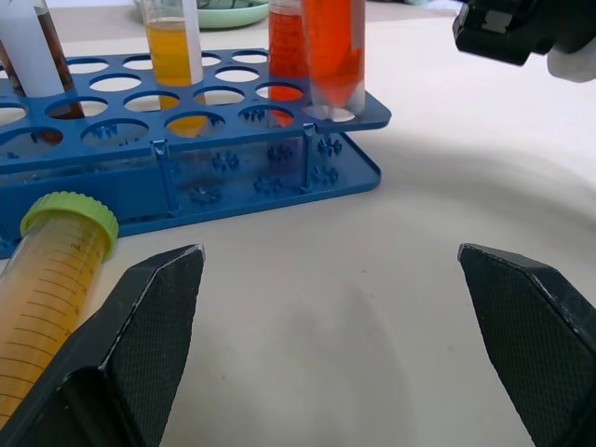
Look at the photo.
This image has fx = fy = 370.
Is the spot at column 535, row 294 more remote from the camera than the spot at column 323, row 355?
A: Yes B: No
B
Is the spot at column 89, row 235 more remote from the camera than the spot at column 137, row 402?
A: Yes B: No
A
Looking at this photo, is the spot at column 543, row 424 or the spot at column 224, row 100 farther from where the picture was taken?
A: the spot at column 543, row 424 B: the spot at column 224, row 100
B
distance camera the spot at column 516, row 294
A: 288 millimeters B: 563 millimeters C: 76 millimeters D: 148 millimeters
C
